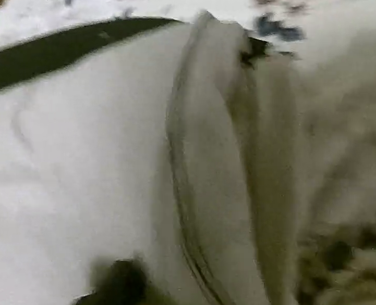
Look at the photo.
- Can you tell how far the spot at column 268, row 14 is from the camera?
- 25.2 cm
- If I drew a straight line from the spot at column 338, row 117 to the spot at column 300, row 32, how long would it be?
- 8.2 cm
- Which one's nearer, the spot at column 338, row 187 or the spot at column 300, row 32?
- the spot at column 338, row 187
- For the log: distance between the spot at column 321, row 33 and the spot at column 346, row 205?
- 14.2 cm
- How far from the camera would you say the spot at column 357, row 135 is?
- 20.6 cm
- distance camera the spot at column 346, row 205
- 19.6 cm
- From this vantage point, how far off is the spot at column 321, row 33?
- 23.5 cm
